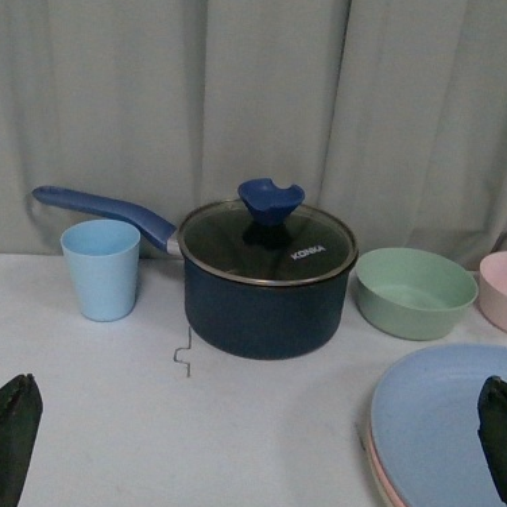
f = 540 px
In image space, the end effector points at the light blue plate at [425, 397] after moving down.
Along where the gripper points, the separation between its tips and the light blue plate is 24.8 centimeters.
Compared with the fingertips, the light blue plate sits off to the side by 17.7 centimeters to the right.
